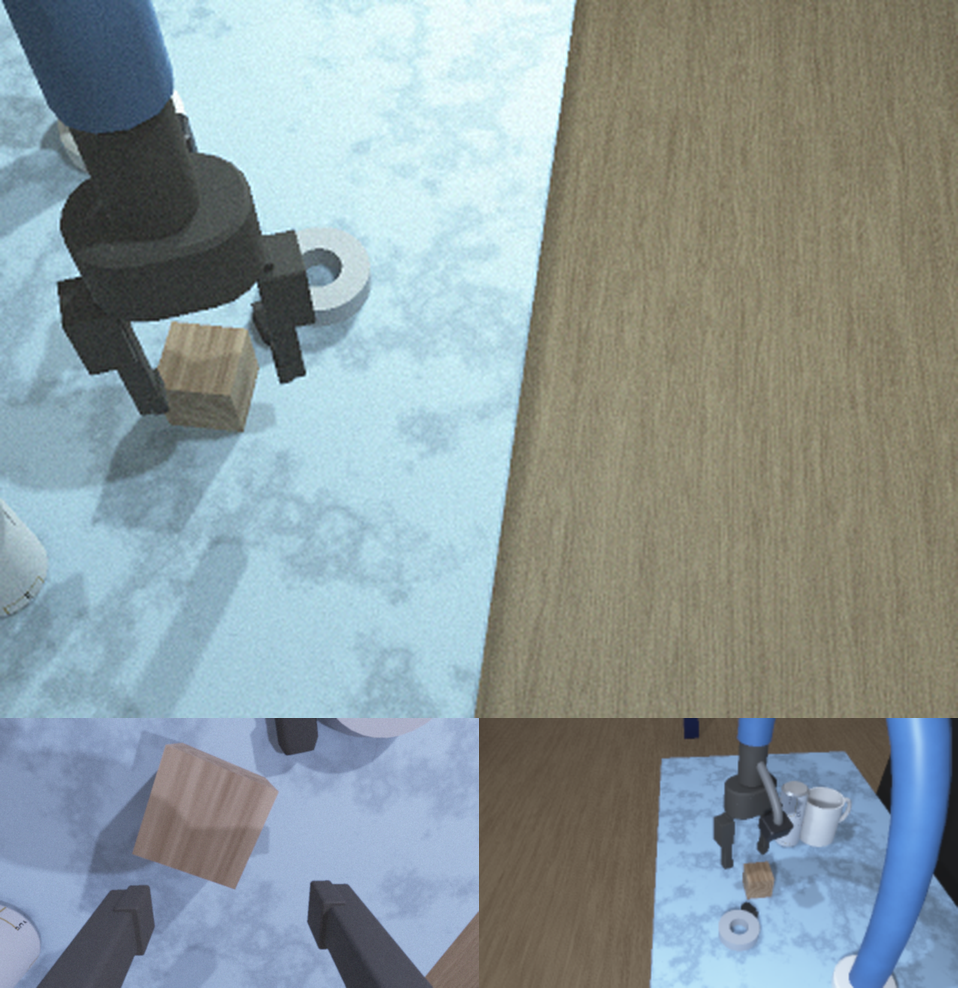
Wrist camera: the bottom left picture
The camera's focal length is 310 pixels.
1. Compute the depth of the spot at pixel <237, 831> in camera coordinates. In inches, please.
roughly 5.0 inches
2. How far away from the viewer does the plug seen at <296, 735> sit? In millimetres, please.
roughly 145 millimetres
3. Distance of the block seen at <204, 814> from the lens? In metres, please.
roughly 0.124 metres
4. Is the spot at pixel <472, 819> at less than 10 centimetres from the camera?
no
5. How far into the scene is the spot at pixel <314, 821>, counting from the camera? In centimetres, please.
roughly 17.6 centimetres
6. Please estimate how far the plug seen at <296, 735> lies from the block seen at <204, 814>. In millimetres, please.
roughly 62 millimetres
